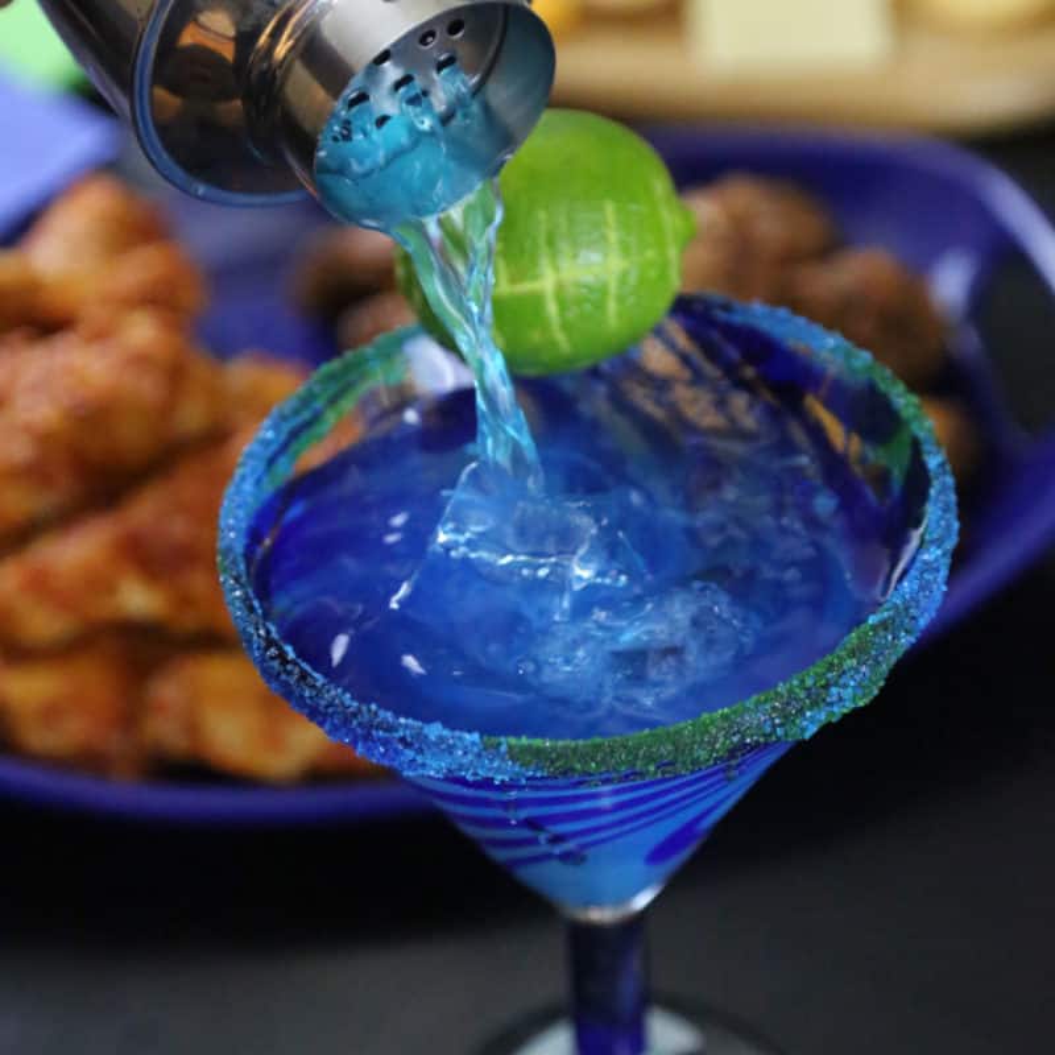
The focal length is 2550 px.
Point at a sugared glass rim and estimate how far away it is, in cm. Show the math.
Location: (583, 754)
Opposite edges: (230, 602), (936, 602)
Size in pixels = 936 − 230 = 706 px
True size ≈ 11.3 cm
Depth = focal length × true size / size in pixels = 2550 × 11.3 / 706 = 40.8 cm
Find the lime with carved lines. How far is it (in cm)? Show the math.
Location: (579, 244)
Opposite edges: (532, 373), (624, 128)
Size in pixels = √((624 − 532)² + (373 − 128)²) = 262 px
True size ≈ 4.6 cm
Depth = focal length × true size / size in pixels = 2550 × 4.6 / 262 = 44.8 cm
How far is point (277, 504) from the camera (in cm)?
46.5
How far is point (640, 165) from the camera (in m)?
0.45
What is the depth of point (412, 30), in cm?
38.2
